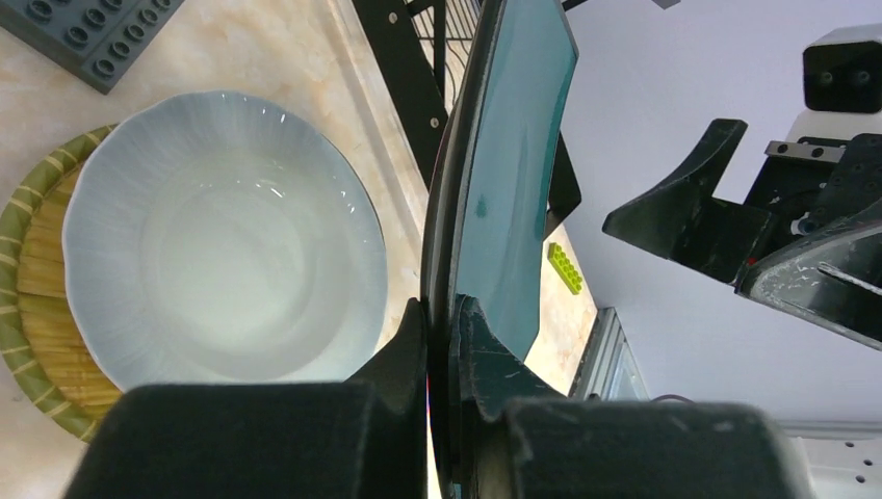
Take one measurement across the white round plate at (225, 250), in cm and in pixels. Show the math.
True span ≈ 17.6 cm
Edges: (62, 246), (379, 230)
Apparent span = √((379 - 62)² + (246 - 230)²) = 317 px
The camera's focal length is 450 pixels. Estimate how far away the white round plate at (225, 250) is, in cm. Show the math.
Depth = focal length × true span / apparent span = 450 × 17.6 / 317 = 25.0 cm
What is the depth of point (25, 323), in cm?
17.2
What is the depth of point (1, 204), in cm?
20.7
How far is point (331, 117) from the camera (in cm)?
38.5
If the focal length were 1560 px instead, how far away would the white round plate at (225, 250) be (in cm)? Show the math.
Depth = focal length × true span / apparent span = 1560 × 17.6 / 317 = 86.6 cm
